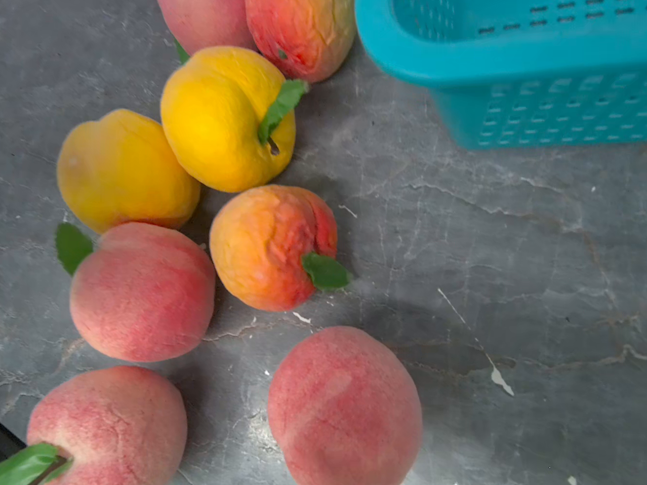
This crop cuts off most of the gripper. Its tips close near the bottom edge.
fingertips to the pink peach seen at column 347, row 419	0.036 m.
